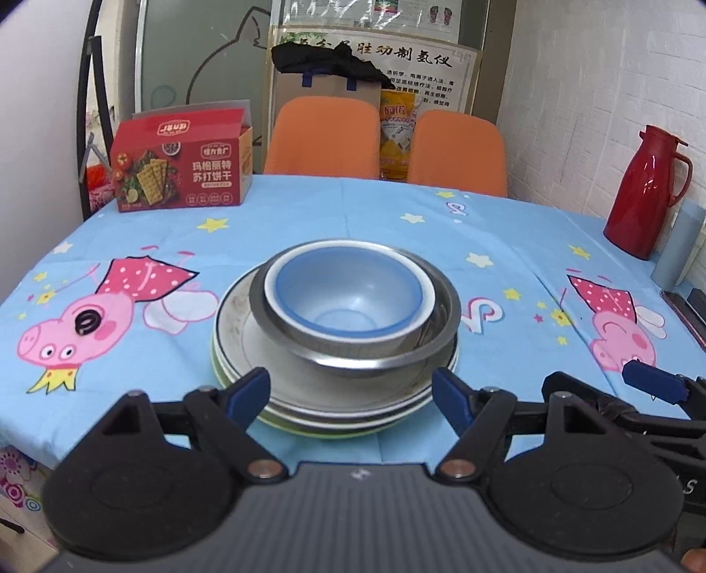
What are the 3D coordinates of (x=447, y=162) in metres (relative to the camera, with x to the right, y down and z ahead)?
(0.277, -0.441, 1.025)

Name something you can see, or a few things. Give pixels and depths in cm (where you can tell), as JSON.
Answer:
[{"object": "red cracker box", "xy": [181, 170], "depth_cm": 41.8}, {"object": "red thermos", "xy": [641, 198]}, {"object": "grey cup", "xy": [677, 247]}, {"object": "blue-and-white bowl", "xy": [344, 294], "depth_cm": 26.5}, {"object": "steel bowl", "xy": [375, 352], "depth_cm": 18.2}, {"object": "dark phone", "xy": [688, 309]}]

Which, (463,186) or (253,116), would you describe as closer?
(463,186)

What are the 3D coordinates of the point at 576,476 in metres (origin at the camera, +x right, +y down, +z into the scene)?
(0.043, 0.038, 0.049)

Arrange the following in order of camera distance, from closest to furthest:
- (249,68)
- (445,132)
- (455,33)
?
(445,132)
(455,33)
(249,68)

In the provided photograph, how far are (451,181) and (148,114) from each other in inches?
36.23

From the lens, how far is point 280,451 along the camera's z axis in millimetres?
183

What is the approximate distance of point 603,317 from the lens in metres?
0.34

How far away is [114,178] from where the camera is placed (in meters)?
0.39

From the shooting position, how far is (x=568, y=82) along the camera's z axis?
2.579 ft

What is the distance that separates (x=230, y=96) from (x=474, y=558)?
66.38 inches

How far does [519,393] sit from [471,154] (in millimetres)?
998

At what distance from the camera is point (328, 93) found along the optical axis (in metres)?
1.11

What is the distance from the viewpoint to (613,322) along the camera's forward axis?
33.1 centimetres

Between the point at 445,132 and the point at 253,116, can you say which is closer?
the point at 445,132

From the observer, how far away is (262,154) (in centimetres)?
142.2

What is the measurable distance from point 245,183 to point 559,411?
1.741ft

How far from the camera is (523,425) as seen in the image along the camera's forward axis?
9.0 centimetres
